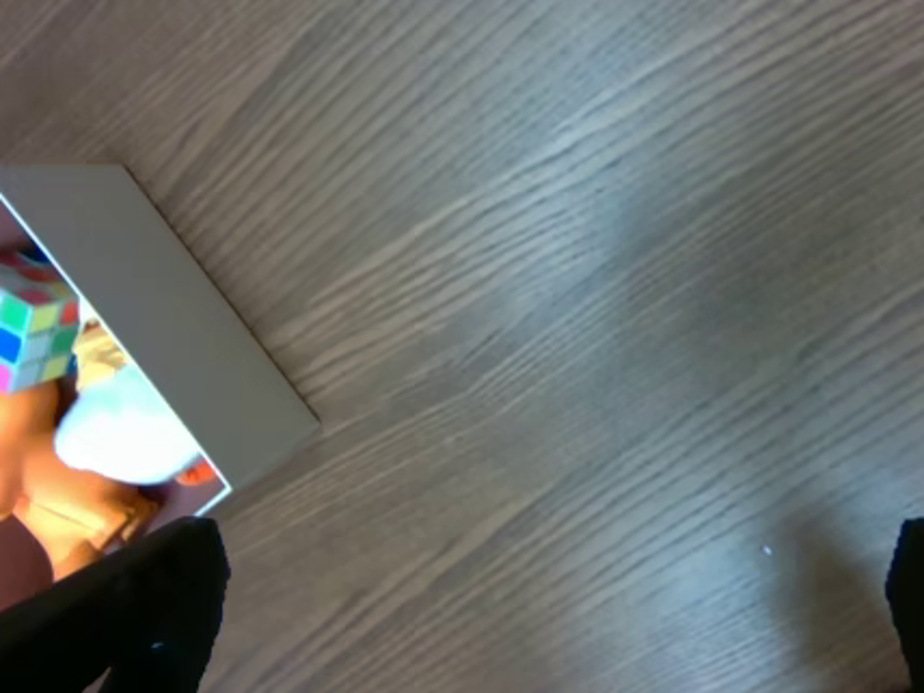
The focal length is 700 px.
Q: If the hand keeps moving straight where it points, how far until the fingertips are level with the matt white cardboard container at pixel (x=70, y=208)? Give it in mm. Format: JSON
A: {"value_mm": 263}
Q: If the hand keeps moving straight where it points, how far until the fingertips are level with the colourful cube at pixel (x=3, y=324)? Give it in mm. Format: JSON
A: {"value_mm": 259}
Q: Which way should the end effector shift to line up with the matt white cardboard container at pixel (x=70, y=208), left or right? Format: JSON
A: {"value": "left"}
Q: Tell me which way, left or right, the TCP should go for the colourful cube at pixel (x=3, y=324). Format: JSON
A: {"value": "left"}
